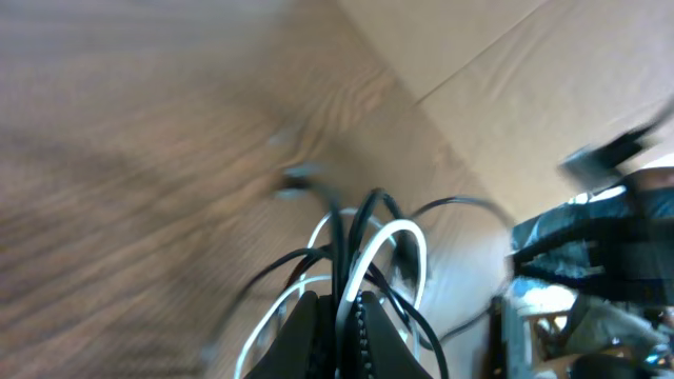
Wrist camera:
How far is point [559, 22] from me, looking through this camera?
26.3 in

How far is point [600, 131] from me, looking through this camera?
28.4 in

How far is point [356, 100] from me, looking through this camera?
24.0 in

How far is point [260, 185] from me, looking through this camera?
13.9 in

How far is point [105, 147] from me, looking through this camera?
10.3 in

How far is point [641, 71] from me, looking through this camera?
25.6 in

